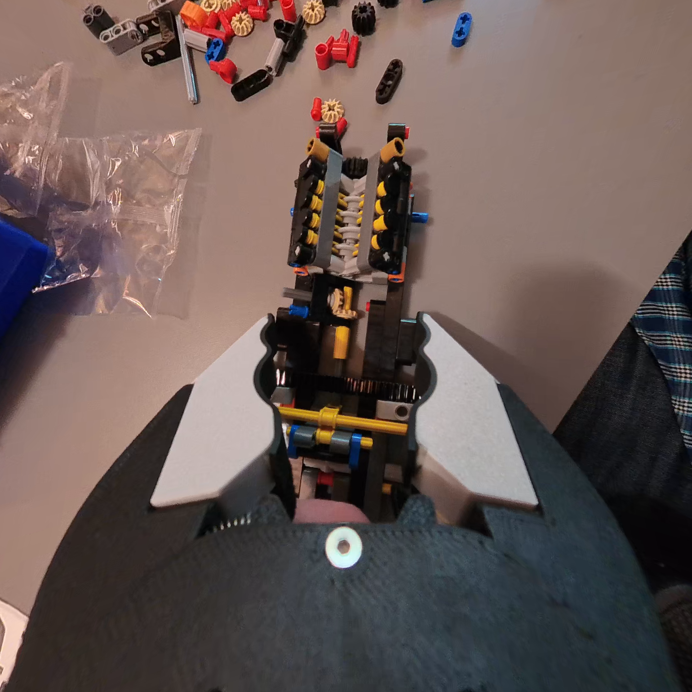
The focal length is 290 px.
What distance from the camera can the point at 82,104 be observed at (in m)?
0.18

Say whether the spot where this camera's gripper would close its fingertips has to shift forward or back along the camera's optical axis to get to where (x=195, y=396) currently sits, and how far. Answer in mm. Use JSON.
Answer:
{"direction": "back", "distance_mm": 66}

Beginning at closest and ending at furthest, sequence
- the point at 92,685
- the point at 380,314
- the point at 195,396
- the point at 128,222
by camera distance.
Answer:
1. the point at 92,685
2. the point at 195,396
3. the point at 380,314
4. the point at 128,222

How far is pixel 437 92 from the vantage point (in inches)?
6.24

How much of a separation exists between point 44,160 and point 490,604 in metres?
0.29

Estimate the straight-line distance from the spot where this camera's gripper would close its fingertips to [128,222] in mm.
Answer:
136

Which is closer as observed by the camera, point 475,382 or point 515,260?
point 475,382

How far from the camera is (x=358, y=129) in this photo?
162mm

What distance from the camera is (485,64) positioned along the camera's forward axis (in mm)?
156

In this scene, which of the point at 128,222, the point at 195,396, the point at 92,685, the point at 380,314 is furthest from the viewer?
the point at 128,222

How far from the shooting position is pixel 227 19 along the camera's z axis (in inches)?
6.73

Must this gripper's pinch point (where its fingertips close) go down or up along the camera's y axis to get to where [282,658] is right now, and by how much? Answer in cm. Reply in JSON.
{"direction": "down", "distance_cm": 5.7}

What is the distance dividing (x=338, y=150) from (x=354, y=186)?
28 millimetres

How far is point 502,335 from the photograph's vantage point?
0.483 ft

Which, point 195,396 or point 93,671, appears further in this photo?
point 195,396

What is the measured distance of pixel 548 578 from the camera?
1.92 inches

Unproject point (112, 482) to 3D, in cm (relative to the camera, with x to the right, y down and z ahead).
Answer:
(-5.1, 3.0, 6.3)

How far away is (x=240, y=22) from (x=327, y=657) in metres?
0.27

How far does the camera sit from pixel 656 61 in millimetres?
147

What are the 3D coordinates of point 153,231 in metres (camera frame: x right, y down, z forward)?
(-0.107, -0.064, 0.161)

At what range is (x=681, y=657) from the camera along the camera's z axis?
0.398 feet

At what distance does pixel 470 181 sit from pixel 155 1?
21.6 centimetres

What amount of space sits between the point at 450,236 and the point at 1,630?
0.34 m

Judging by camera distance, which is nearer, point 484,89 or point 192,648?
point 192,648

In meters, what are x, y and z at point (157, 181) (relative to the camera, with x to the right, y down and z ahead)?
(-0.107, -0.094, 0.166)

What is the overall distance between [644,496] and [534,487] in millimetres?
217

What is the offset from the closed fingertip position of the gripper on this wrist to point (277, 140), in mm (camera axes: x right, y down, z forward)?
(-40, -103, 16)
